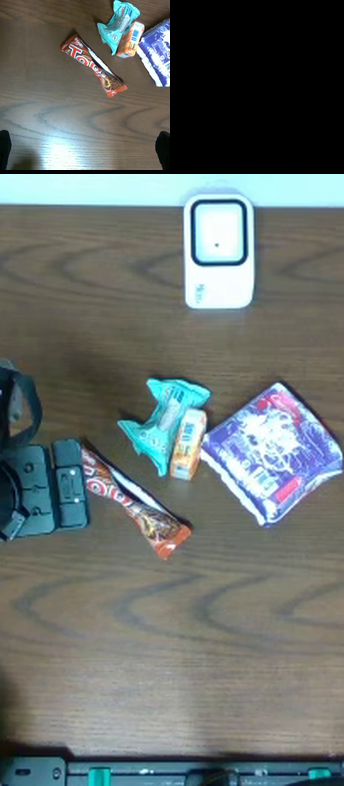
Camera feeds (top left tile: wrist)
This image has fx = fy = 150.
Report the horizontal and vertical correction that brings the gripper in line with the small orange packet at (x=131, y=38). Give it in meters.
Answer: Move the gripper 0.105 m to the right and 0.017 m up.
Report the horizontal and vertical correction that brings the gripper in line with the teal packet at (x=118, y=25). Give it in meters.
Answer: Move the gripper 0.080 m to the right and 0.042 m up.
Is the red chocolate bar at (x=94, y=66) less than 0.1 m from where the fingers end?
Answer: No
